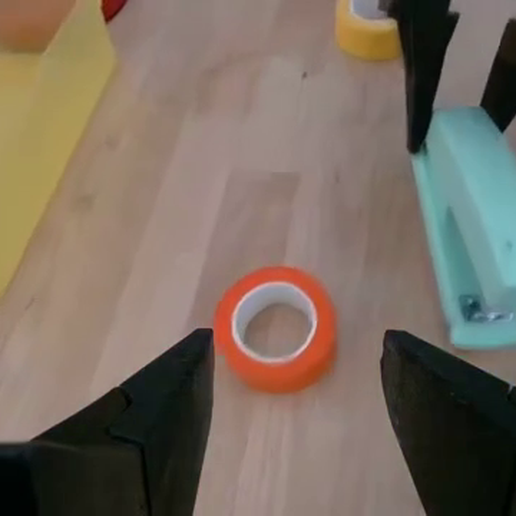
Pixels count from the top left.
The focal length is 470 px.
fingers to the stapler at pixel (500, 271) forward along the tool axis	66mm
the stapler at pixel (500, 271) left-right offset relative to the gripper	83mm right
